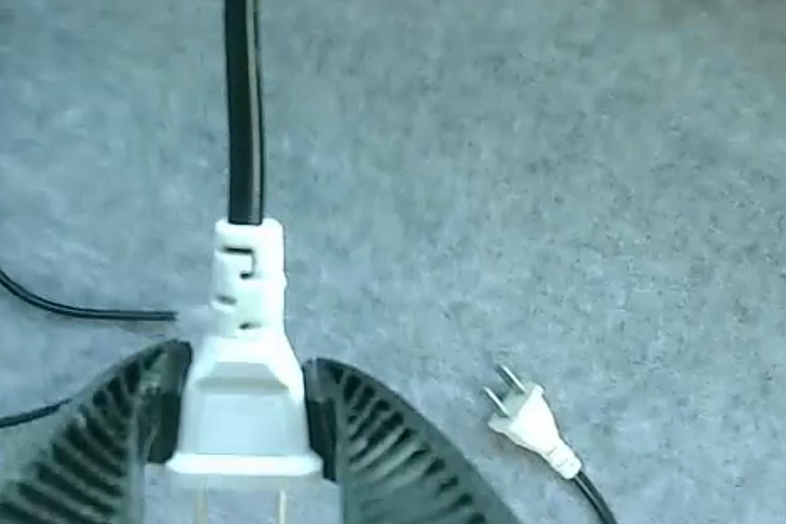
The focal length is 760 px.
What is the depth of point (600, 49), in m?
0.351
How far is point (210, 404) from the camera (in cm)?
11.4
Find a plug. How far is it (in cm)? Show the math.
Location: (521, 418)
Opposite edges: (520, 446), (549, 404)
Apparent size = √((549 − 520)² + (446 − 404)²) = 51 px
Physical size ≈ 2.0 cm
Depth = focal length × physical size / apparent size = 760 × 2.0 / 51 = 29.8 cm
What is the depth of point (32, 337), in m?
0.277
